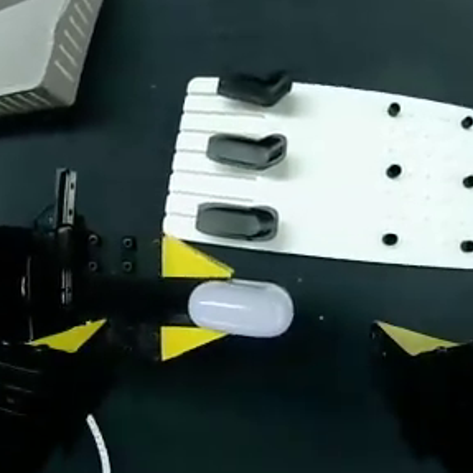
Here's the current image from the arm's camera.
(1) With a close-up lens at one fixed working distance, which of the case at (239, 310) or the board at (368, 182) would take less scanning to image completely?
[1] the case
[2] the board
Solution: [1]
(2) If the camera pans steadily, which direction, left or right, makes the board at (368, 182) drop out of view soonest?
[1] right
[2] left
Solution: [2]
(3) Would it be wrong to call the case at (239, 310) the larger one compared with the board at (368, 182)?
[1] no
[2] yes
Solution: [2]
